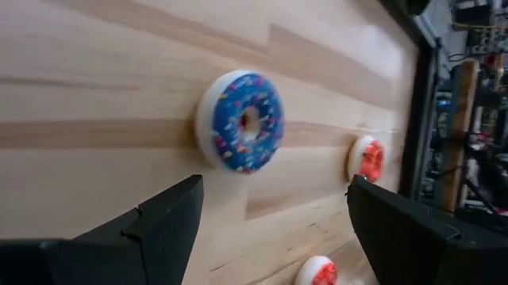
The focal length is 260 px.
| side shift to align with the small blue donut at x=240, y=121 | Left by 0.7 in |
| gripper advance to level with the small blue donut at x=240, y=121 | 0.5 in |
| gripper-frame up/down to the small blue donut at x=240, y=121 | Up by 1.0 in |
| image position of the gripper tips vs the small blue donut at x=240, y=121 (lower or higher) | Lower |
